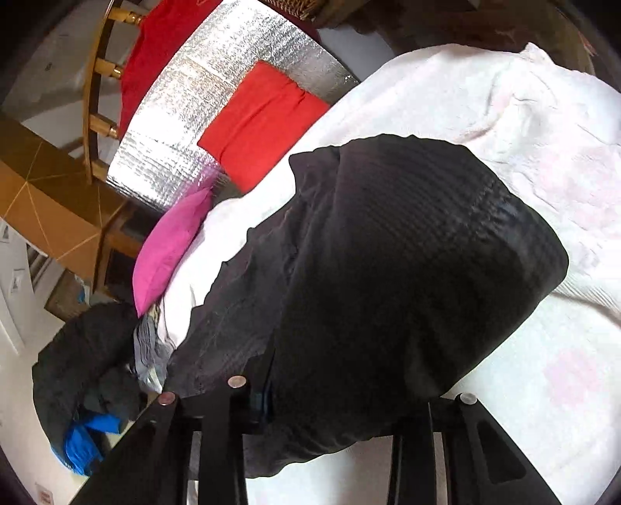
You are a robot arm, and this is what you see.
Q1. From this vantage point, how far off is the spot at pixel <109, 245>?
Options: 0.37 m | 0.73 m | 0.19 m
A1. 0.73 m

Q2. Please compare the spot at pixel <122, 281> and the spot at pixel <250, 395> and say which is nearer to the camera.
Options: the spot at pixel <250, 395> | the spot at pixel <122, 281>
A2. the spot at pixel <250, 395>

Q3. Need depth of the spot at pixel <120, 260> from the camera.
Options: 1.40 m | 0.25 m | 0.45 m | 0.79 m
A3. 0.79 m

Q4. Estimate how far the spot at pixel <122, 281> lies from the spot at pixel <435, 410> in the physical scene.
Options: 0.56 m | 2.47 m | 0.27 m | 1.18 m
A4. 1.18 m

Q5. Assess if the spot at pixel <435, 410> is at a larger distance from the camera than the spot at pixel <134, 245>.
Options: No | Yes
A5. No

